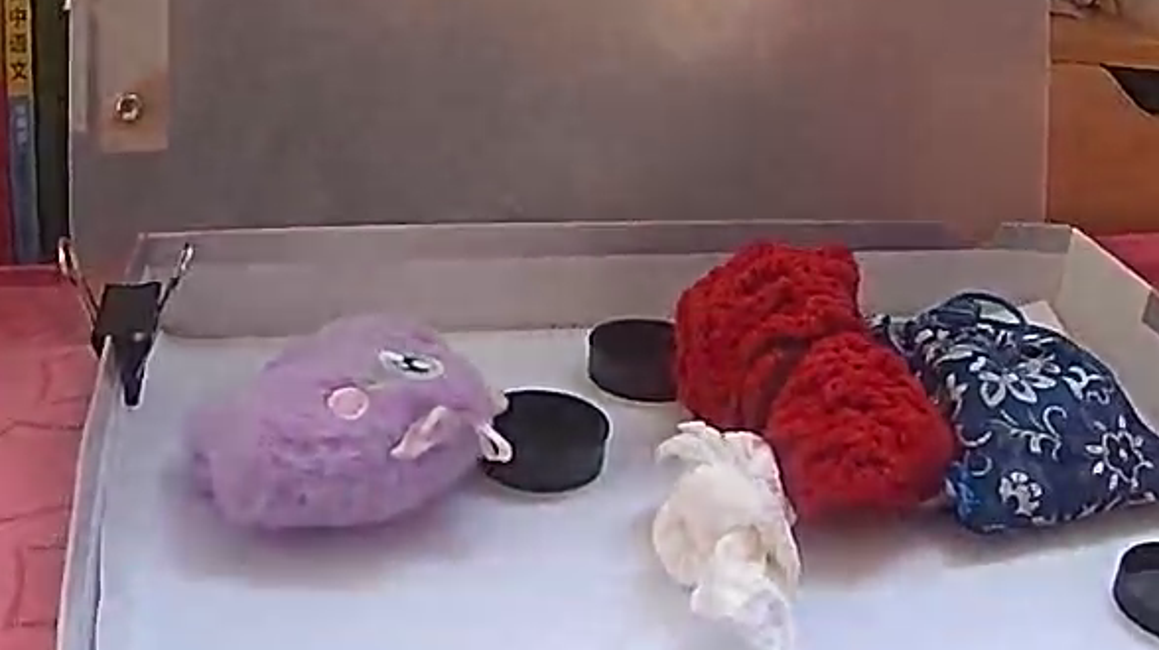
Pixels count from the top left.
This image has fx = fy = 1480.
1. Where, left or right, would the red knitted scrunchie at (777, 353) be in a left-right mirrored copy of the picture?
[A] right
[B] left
B
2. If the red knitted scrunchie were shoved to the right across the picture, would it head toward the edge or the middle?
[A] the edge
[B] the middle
A
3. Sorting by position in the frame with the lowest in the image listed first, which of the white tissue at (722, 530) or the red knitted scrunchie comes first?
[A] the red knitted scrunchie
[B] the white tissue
B
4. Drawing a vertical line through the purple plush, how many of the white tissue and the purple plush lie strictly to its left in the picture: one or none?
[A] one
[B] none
B
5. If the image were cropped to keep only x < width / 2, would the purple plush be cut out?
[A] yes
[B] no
B
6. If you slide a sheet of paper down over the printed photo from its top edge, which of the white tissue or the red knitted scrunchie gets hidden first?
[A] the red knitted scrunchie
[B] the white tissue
A
